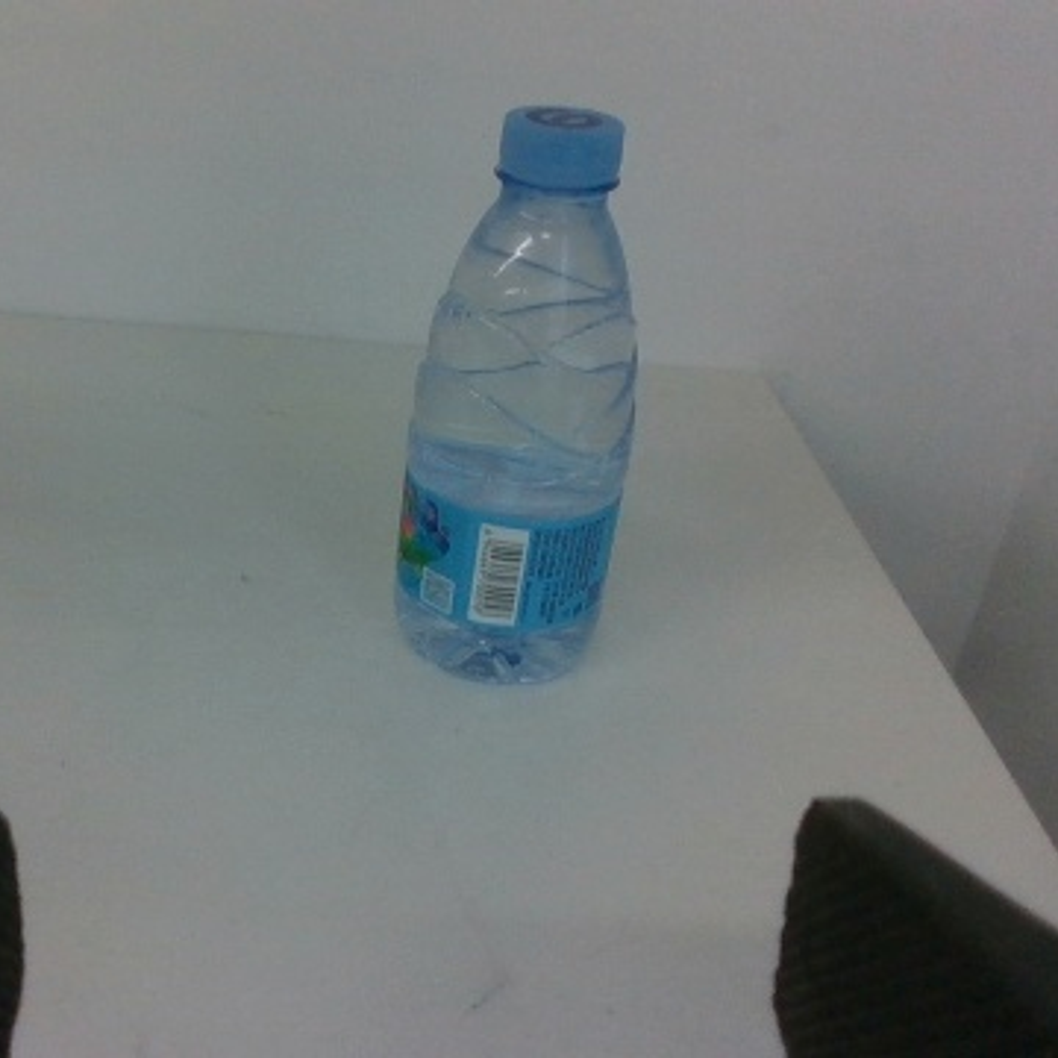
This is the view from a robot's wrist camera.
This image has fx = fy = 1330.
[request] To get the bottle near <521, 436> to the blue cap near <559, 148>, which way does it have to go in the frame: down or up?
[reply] Up.
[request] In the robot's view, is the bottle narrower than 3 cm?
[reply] No.
